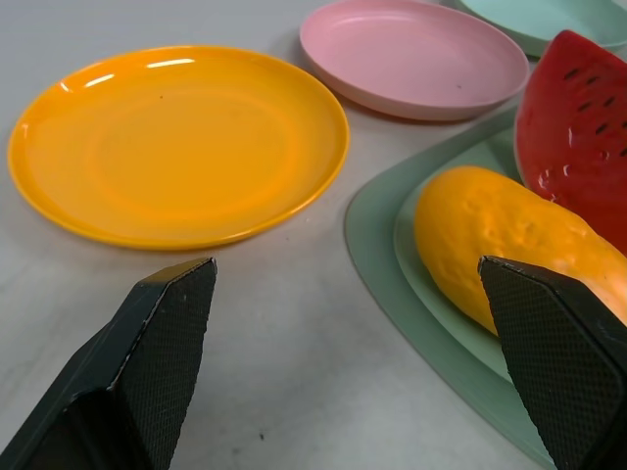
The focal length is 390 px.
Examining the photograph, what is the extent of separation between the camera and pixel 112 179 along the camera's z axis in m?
0.219

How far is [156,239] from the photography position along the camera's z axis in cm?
19.3

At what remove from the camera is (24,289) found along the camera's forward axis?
0.170 m

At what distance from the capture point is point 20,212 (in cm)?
19.4

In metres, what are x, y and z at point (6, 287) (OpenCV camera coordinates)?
(-0.136, 0.022, 0.169)

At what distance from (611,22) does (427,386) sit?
47.9cm

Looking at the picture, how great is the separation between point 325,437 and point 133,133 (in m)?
0.213

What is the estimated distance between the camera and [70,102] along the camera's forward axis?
0.247 m

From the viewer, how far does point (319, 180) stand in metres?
0.221

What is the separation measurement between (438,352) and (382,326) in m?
0.026

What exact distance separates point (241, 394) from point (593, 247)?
14.8 centimetres

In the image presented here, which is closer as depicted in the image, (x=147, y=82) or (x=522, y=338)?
(x=522, y=338)

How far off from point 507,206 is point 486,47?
0.876 ft

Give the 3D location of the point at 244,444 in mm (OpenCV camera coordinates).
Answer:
(-25, 76, 141)

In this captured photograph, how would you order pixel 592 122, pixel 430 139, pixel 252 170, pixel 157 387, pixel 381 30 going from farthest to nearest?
pixel 381 30 → pixel 430 139 → pixel 252 170 → pixel 592 122 → pixel 157 387

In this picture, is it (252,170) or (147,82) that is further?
(147,82)

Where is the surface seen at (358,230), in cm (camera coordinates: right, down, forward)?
(2.4, -0.4, 21.0)

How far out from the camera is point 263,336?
168 millimetres

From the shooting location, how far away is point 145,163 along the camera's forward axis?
232 mm

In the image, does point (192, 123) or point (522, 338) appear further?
point (192, 123)

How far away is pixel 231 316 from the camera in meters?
0.172

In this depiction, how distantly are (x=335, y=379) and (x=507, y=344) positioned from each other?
3.36 inches

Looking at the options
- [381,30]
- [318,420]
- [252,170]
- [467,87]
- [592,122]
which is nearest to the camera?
[318,420]
